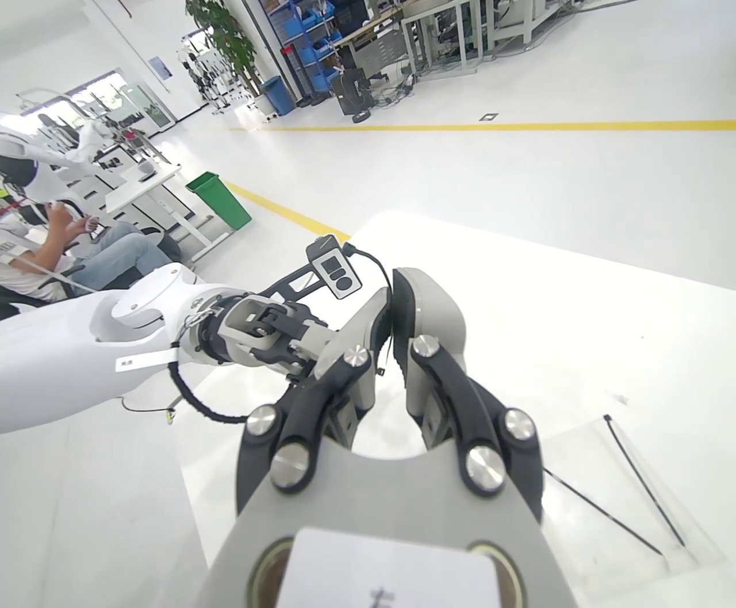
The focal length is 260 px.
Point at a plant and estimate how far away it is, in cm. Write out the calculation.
Location: (231, 41)
Opposite edges: (217, 49), (242, 29)
Size in pixels = sqrt((242 - 217)^2 + (49 - 29)^2) = 32 px
True size: about 51.8 cm
Distance = focal length * true size / size in pixels = 260 * 51.8 / 32 = 420.9 cm
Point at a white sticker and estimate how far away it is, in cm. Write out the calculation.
Location: (333, 569)
Opposite edges: (287, 567), (494, 567)
Size in pixels = 494 - 287 = 207 px
True size: about 3.6 cm
Distance = focal length * true size / size in pixels = 260 * 3.6 / 207 = 4.5 cm
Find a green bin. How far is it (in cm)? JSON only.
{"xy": [208, 186], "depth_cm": 219.2}
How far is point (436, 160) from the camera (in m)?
2.065
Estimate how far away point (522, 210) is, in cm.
142.4
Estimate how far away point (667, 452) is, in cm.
22.9
